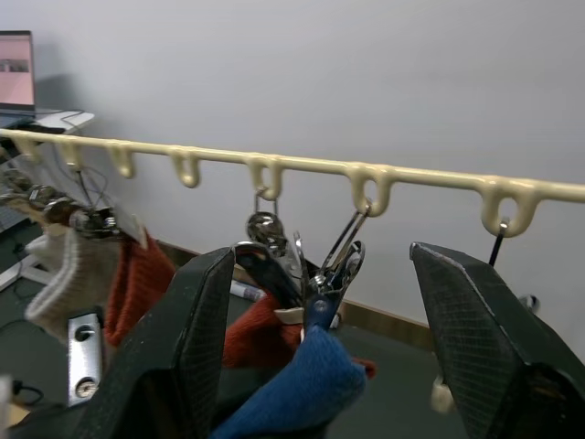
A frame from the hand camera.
The spot at pixel x=474, y=304 to the spot at pixel x=176, y=281, how far in centimeters?
Answer: 6.4
What's the distance from my viewpoint to the spot at pixel x=484, y=366 in centimeters?
Answer: 6.8
Along the viewing direction, how far away is the spot at pixel x=79, y=128 in centimeters?
Answer: 93.6
Where along the depth axis is the spot at pixel x=216, y=328, counting from the camera in centimeters?
Answer: 8.2
Under 20 cm from the camera, the spot at pixel x=469, y=400?
Answer: Yes
what is distance between the spot at pixel x=469, y=400 and the spot at pixel x=79, y=128
Use centimeters.
Answer: 109.0
Quick sanity check: the spot at pixel x=474, y=304 more than 4 cm out from the camera?
Answer: Yes
Looking at this photo, what's the depth of the spot at pixel x=189, y=386 in centimeters?
Answer: 6.5
